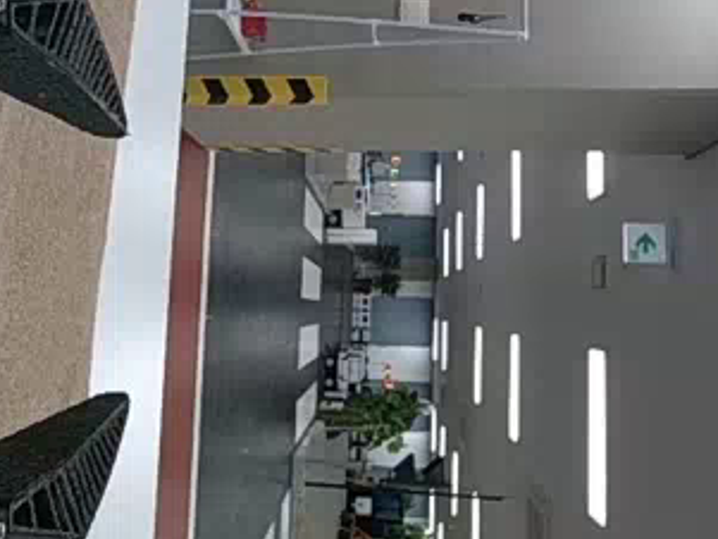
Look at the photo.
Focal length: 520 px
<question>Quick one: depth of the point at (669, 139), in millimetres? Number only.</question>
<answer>2636</answer>
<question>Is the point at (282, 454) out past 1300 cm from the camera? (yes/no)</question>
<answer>No.</answer>
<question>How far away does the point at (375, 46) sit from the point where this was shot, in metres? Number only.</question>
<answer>2.162</answer>
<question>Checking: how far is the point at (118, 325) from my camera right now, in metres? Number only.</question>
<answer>0.509</answer>
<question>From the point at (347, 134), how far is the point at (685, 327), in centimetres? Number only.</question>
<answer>210.2</answer>
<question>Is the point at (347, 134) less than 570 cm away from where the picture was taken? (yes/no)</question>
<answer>Yes.</answer>
